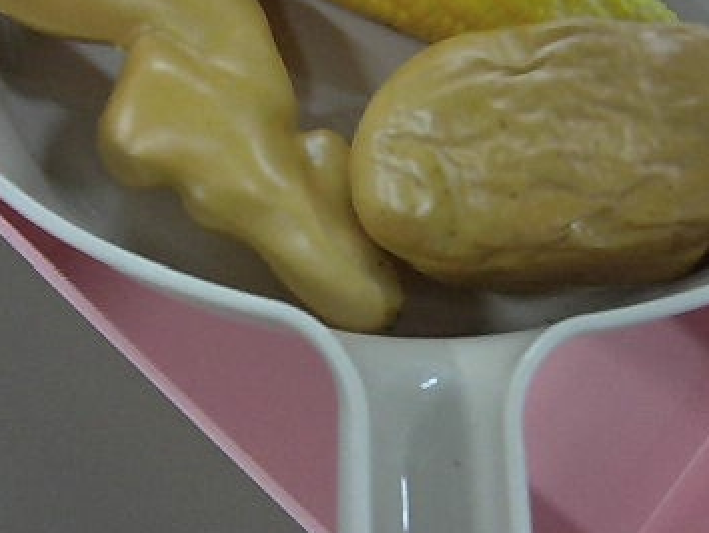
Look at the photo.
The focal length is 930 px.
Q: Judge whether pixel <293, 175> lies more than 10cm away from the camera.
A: yes
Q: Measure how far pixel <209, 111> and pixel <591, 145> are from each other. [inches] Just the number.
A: 3.0
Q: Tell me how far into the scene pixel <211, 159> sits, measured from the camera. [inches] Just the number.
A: 7.3
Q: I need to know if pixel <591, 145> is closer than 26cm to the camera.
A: yes
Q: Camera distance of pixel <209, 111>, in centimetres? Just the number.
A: 18.7
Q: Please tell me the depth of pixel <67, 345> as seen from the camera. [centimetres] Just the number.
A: 38.9
